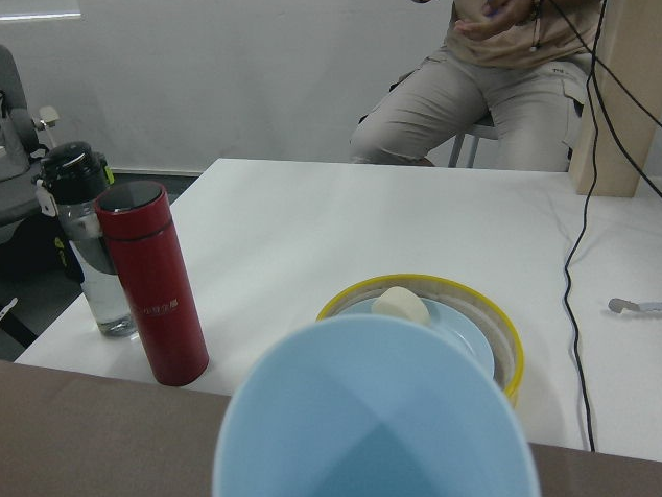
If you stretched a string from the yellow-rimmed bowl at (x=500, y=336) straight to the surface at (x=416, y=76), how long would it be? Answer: 88.4 centimeters
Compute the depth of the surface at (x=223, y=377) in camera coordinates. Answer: 54.5 centimeters
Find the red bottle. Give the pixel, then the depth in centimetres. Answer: (x=154, y=278), 45.8 centimeters
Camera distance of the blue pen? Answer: blue pen not found
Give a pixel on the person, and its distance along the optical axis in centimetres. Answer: (x=497, y=81), 117.4 centimeters
